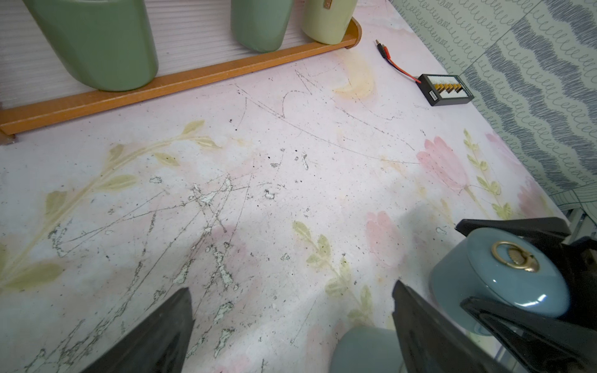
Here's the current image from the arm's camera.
Along the gripper's pointing direction, the green canister near (328, 14) lies ahead of the fingertips by 12.8 inches.
Along the gripper's pointing direction, the light blue tea canister near (494, 267) lies ahead of the fingertips by 2.6 inches.
To line the gripper up with the green canister near (328, 14) in its own frame, it must move 6.1 inches up.
The lateral offset of the light blue tea canister near (494, 267) from the gripper fingertips is 6.8 inches right.
From the hand's current position, the green canister near (328, 14) is to the right.
